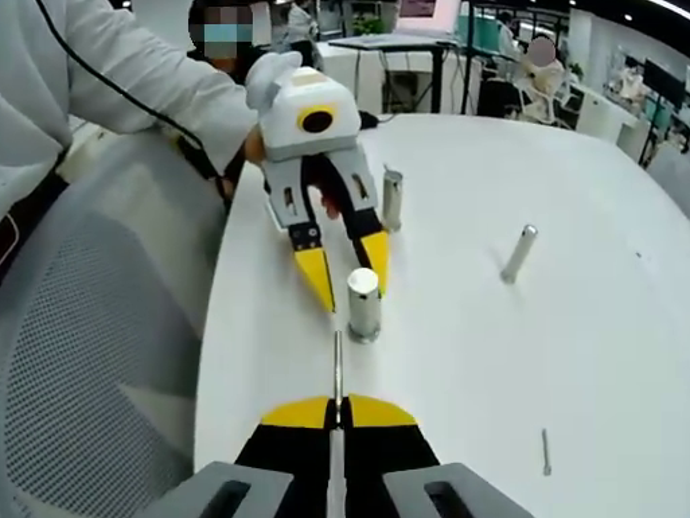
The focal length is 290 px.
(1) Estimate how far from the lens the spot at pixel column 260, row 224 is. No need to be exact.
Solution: 32 cm.
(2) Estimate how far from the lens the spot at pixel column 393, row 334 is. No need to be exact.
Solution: 22 cm.
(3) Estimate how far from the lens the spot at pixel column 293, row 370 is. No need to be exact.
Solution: 20 cm.
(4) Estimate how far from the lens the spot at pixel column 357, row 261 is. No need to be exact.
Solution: 27 cm.
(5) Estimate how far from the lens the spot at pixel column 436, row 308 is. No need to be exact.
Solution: 23 cm.
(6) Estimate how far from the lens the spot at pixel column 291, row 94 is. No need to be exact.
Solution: 17 cm.
